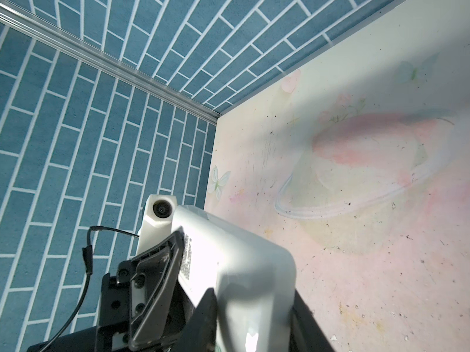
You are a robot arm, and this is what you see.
Question: Q: fingertip offset to the remote control at column 236, row 259 in gripper frame in cm? Say it as you would aloud.
Answer: Left zero centimetres, then up two centimetres, then forward zero centimetres

